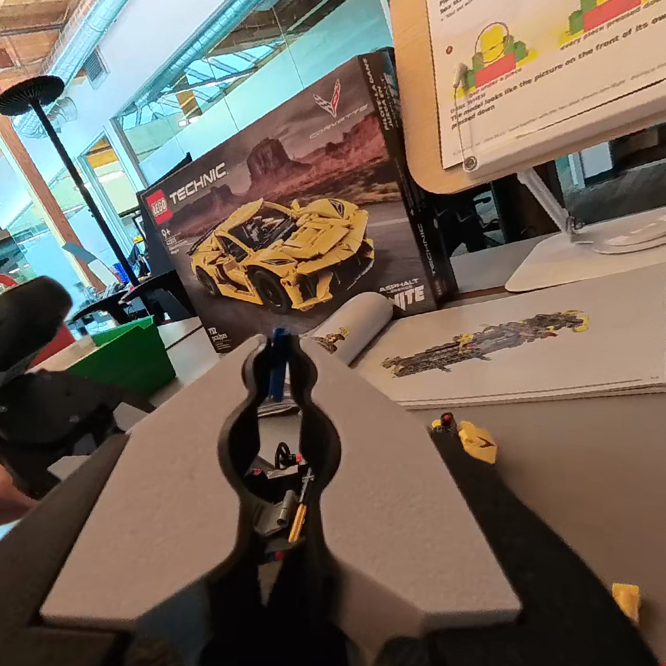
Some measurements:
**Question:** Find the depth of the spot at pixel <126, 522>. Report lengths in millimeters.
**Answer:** Looks like 71 mm.

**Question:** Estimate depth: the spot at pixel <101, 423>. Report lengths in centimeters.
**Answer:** It's 31.4 cm away.

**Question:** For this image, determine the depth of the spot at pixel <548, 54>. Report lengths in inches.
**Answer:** Looks like 17.4 in.

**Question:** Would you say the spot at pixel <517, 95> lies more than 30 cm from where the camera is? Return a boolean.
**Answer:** true

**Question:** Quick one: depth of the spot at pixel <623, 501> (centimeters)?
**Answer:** The camera is 22.9 cm from the spot at pixel <623, 501>.

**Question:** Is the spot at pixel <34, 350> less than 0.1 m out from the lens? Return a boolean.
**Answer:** false

